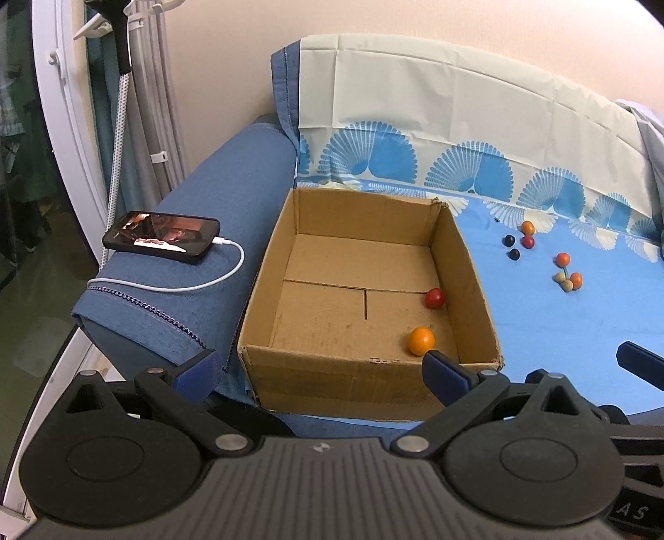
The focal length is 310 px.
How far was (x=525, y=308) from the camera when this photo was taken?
49.7 centimetres

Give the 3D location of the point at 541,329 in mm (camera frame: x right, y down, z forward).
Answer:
(400, 94, 459)

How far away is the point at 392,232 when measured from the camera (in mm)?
568

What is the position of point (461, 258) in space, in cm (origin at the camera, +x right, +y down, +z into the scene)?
(20.6, -2.9, 43.0)

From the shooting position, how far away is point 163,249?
0.332 meters

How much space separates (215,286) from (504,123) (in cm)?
80.7

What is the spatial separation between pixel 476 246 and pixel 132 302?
65.0cm

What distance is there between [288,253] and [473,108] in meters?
0.614

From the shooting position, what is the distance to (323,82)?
66.0 cm

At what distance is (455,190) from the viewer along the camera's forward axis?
77.1 centimetres

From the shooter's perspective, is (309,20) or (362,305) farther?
(309,20)

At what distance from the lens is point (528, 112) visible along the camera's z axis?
620 mm

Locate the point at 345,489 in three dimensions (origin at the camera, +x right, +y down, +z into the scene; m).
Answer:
(0.004, 0.038, 0.046)

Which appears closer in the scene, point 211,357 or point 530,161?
point 211,357

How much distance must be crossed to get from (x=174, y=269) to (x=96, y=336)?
128mm

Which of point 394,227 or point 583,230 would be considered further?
point 583,230

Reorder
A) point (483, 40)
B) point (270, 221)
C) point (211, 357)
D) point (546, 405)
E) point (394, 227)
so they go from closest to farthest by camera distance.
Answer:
point (546, 405), point (211, 357), point (270, 221), point (394, 227), point (483, 40)

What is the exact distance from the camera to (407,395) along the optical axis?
317 millimetres

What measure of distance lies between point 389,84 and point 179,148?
759 millimetres

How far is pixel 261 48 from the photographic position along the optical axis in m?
0.741

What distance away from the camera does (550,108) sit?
1.952 ft

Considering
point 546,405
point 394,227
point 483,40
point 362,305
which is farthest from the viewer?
point 483,40

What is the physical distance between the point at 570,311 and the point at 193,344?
671 mm
